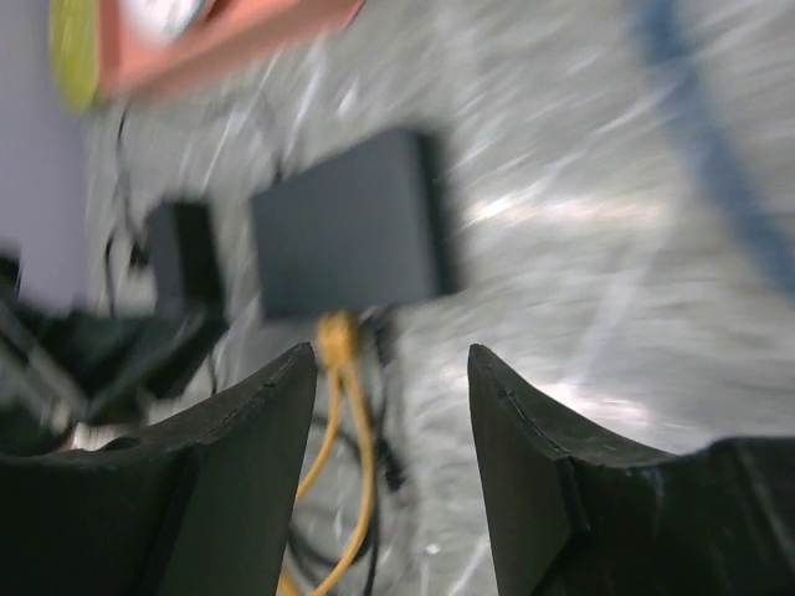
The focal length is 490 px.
### Tell me whether the yellow plug near (x=333, y=335) is left or right of the end effector.
left

### How should I move, left or right, to get my gripper in line with the switch near (x=348, y=236)?
left

### What is the depth gap between the gripper fingertips and the switch near (x=348, y=236), along the approach direction only, in cm? Roughly is fine. Just the number.
14

